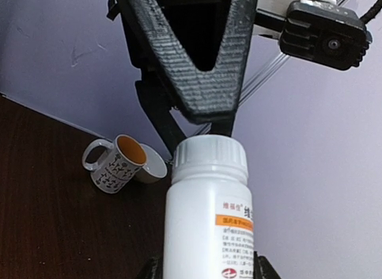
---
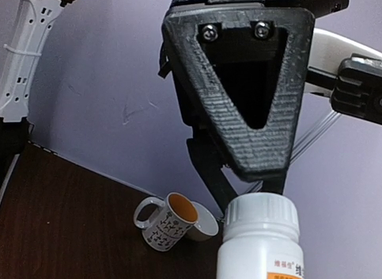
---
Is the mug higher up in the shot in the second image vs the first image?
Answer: No
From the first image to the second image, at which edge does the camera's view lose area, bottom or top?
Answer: Bottom
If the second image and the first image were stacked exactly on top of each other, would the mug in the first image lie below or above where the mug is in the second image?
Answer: Above
